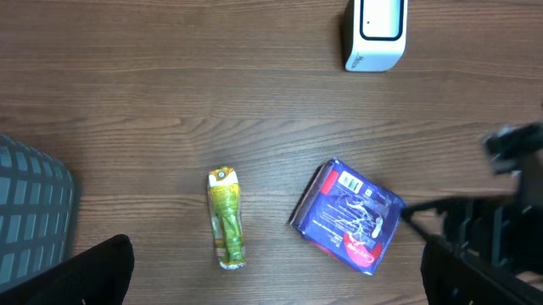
Which way in the image would the purple packet at (345, 216) need to slide to cover the slim green-yellow packet at (223, 185), left or right? Answer in JSON.
Answer:
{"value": "left"}
If the arm slides the slim green-yellow packet at (223, 185) to the left in the image, does that move it toward or away from the purple packet at (345, 216)? Answer in JSON.
Answer:
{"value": "away from"}
